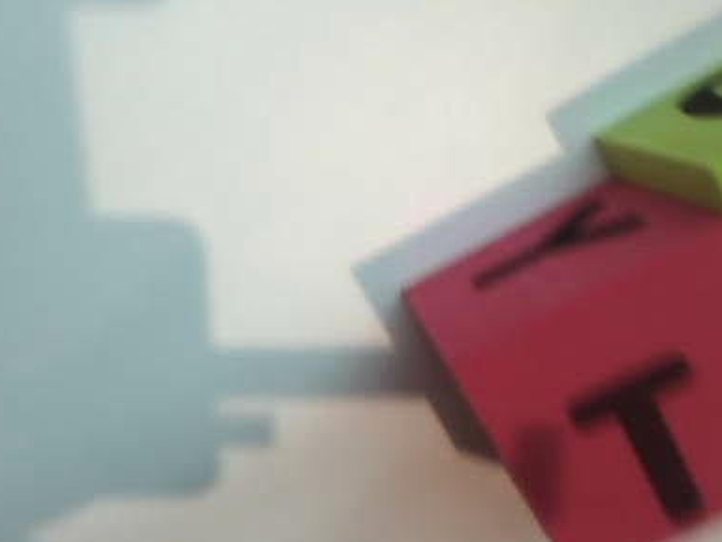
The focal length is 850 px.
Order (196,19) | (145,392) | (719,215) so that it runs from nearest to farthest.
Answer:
(719,215) → (196,19) → (145,392)

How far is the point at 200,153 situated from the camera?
17.1cm

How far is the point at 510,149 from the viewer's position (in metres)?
0.179

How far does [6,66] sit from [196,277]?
0.056m

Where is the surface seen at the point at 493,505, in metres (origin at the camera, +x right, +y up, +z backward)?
(0.030, -0.054, -0.203)

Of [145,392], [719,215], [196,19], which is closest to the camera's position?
[719,215]

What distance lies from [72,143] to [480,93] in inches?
3.27

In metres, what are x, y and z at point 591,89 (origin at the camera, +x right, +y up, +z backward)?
(0.046, 0.037, -0.177)

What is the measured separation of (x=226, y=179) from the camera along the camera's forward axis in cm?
17.4

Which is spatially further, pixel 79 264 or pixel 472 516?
pixel 472 516

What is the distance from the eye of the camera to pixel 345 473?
0.196 meters

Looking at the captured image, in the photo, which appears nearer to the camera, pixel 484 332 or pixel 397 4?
pixel 484 332

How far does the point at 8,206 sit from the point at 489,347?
0.100 meters

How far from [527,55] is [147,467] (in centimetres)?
12.1

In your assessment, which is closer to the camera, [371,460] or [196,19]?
[196,19]

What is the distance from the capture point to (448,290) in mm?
171

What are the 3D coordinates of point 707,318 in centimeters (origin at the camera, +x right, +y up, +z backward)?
(5.6, -0.8, -14.5)

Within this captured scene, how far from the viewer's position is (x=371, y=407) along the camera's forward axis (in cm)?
19.2

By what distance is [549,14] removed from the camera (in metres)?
0.172

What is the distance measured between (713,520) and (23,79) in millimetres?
150

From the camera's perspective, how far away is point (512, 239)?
178 millimetres

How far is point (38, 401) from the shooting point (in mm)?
183

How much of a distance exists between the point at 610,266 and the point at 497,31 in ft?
0.183
